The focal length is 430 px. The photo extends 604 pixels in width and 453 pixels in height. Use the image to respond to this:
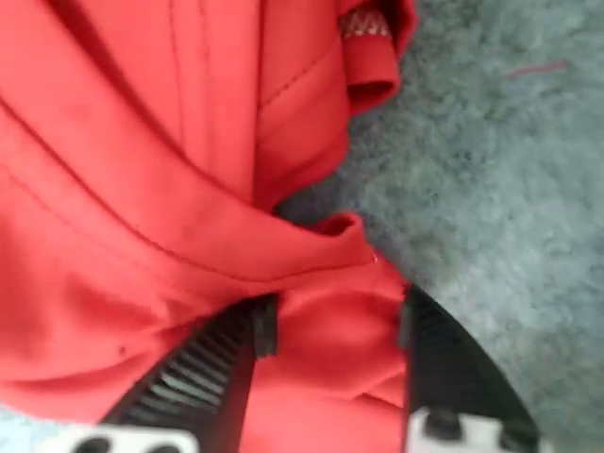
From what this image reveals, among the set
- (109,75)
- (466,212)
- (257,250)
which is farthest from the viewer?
(466,212)

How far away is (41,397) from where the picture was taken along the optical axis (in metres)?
0.11

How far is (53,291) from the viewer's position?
0.309ft

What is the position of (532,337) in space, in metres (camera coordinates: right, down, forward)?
(0.070, 0.033, 0.130)

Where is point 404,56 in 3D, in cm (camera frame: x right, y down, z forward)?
(2.6, -4.3, 10.8)

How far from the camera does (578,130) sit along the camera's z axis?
0.11 meters

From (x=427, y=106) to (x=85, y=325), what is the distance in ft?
0.33

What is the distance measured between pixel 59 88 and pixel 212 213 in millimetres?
36

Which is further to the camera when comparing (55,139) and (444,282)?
(444,282)

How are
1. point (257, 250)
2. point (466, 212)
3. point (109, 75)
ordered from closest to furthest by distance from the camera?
point (109, 75) → point (257, 250) → point (466, 212)

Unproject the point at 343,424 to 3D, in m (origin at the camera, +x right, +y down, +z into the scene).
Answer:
(0.013, 0.062, 0.135)

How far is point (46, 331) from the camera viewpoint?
95mm

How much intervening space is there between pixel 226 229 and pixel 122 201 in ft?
0.07

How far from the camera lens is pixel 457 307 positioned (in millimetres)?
128

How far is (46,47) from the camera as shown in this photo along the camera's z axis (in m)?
0.07

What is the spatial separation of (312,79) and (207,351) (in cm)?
6.6

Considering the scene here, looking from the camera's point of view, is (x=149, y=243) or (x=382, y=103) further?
(x=382, y=103)

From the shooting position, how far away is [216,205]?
92 mm

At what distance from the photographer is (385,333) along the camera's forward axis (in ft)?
0.40

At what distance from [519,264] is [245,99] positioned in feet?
0.30

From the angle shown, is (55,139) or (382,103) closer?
(55,139)

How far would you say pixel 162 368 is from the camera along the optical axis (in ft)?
0.31

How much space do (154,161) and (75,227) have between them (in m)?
0.02
